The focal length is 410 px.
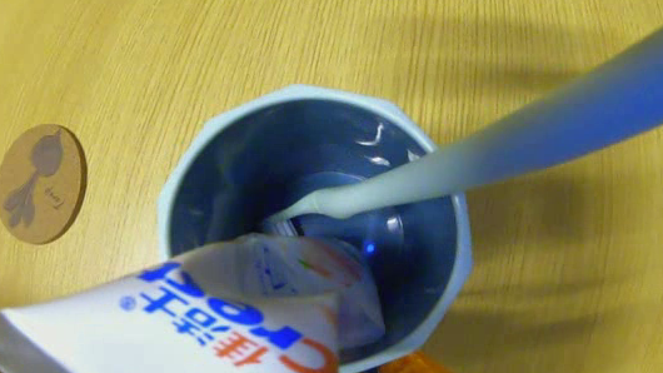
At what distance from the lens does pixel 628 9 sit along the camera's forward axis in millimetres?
195

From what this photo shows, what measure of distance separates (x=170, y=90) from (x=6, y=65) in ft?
0.571

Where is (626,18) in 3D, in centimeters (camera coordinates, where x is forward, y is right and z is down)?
(19.4, 20.0, -12.4)

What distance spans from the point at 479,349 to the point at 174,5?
0.943ft

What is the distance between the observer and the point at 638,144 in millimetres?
179

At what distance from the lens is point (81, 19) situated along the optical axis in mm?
229

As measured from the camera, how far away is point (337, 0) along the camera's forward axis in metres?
0.215

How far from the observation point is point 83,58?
0.722 feet

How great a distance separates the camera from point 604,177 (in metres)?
0.179

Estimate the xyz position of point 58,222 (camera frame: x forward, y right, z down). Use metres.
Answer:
(0.197, -0.160, 0.026)

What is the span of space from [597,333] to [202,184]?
0.670ft

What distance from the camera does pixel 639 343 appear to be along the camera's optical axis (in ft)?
0.519

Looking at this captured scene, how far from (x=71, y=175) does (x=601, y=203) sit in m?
0.294

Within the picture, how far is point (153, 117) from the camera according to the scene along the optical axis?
0.208m

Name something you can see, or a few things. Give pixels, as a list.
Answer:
- cup [314, 223]

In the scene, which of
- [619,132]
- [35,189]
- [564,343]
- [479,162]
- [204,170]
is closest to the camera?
[619,132]

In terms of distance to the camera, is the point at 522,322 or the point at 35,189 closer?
the point at 522,322

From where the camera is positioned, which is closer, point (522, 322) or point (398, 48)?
point (522, 322)
